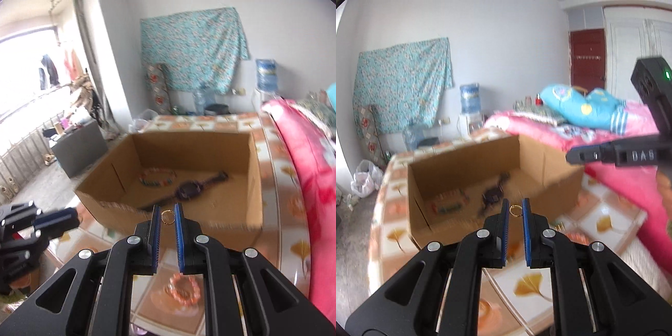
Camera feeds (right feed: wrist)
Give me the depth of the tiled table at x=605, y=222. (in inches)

Close to 10.5 inches.

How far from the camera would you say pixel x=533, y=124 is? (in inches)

Pixel x=533, y=124 sits about 28.6 inches away.

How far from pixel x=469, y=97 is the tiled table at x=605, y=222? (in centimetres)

About 189.9 centimetres, straight-line.

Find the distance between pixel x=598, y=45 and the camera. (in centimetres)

It's 179.9 centimetres away.

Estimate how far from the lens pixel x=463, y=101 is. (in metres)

I'd estimate 1.816 metres.

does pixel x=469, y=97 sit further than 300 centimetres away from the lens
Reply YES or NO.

NO

